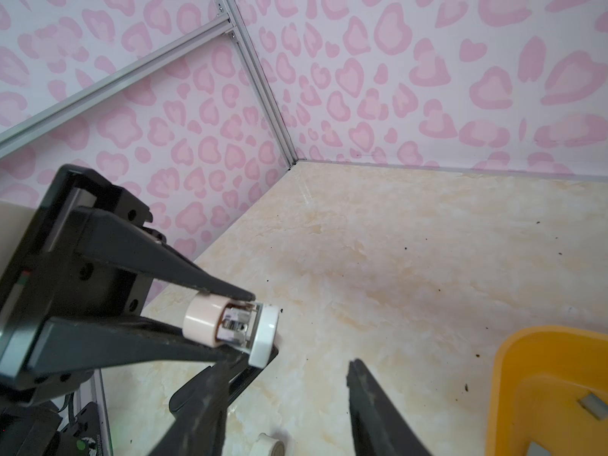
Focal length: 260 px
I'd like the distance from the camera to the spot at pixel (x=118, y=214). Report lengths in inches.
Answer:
5.3 inches
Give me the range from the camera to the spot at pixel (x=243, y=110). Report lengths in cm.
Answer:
75.0 centimeters
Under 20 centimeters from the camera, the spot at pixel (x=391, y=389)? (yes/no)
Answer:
no
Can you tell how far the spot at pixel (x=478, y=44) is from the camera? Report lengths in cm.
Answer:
40.6 centimeters
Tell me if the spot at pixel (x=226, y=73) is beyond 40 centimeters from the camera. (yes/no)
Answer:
yes
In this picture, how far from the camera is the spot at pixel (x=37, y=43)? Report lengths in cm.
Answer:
44.9 centimeters
